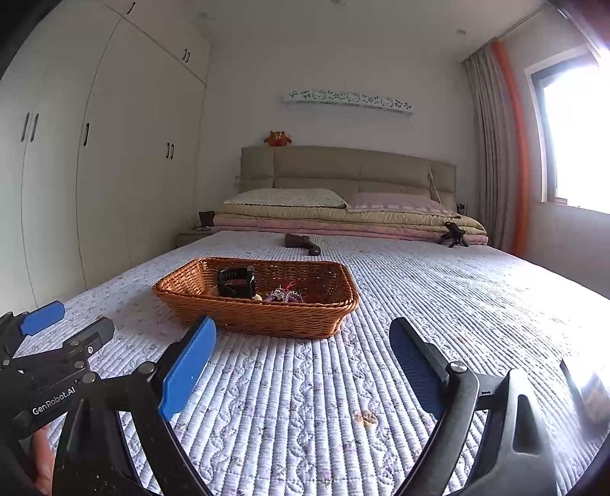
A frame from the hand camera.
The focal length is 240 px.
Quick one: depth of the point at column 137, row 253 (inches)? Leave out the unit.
50.0
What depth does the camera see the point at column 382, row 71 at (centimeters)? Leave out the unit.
163.3
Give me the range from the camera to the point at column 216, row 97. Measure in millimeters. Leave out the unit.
1777
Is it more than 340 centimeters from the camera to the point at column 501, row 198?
No.
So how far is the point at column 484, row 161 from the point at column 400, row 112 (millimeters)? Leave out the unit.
971
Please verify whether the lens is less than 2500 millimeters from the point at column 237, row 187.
Yes.
